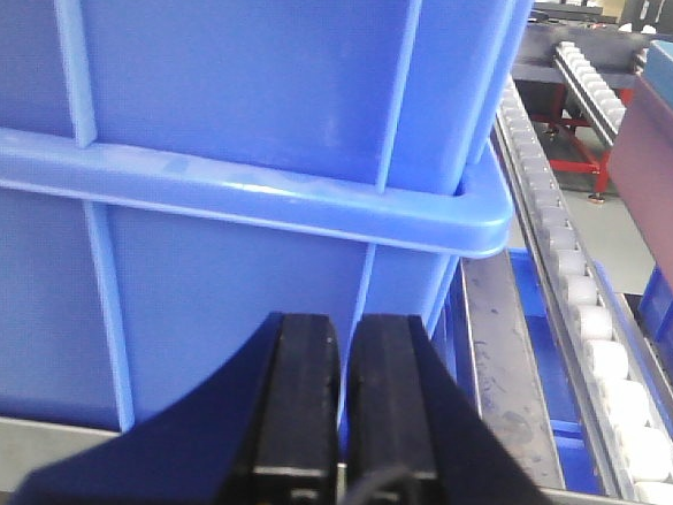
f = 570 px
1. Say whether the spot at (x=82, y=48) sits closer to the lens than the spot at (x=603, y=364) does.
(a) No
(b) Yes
(b) Yes
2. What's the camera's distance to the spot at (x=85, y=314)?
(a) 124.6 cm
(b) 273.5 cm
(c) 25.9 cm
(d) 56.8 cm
(c) 25.9 cm
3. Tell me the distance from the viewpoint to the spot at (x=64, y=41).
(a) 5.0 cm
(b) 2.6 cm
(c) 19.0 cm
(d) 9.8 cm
(c) 19.0 cm
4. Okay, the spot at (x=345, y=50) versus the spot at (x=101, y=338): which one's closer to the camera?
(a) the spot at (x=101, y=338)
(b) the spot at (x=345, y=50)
(b) the spot at (x=345, y=50)
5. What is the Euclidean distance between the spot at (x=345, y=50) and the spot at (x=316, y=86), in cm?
1.6 cm.
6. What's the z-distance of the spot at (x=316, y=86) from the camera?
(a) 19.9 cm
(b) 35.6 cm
(a) 19.9 cm
